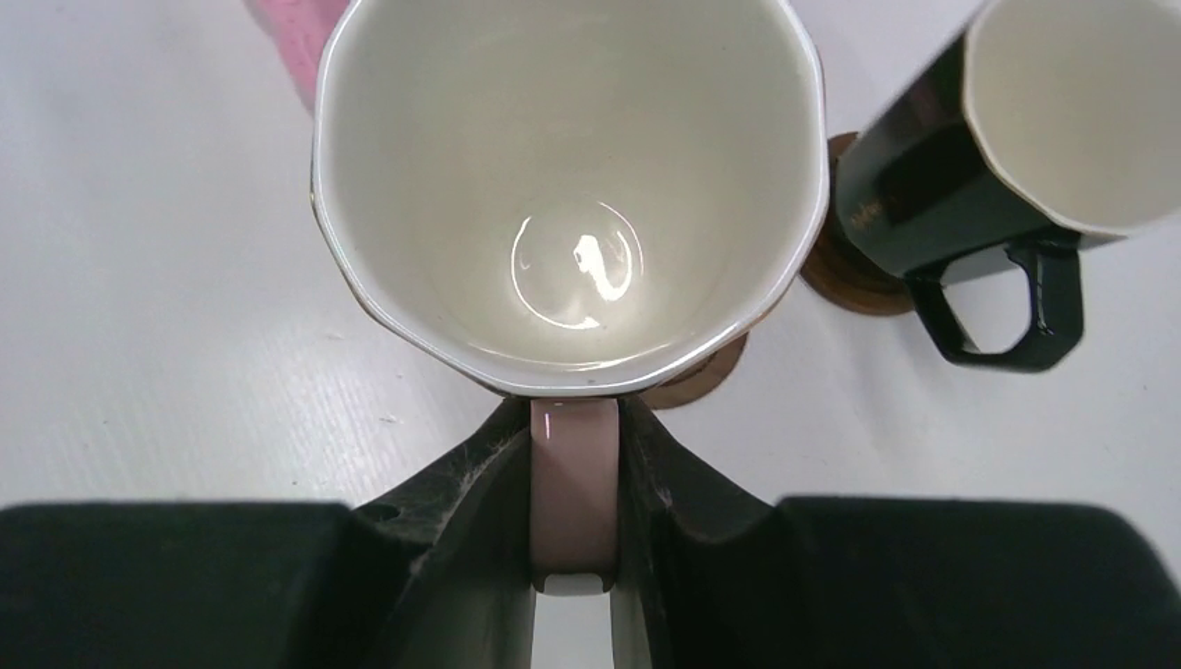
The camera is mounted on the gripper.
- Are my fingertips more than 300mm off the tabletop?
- No.
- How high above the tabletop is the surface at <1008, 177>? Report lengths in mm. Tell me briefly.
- It's 115mm up.
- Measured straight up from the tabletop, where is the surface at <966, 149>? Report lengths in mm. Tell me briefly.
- It's 110mm up.
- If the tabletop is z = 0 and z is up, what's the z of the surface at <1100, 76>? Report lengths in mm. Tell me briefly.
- It's 115mm up.
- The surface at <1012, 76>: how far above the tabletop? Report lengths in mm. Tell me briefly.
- It's 115mm up.
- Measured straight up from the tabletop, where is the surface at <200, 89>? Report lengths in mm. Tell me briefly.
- Its height is 0mm.
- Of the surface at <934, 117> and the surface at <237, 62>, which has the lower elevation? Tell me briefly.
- The surface at <237, 62> is lower.
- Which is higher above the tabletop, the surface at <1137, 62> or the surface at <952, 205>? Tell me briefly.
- The surface at <1137, 62> is higher.
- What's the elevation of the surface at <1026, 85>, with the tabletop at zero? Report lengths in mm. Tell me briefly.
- It's 115mm up.
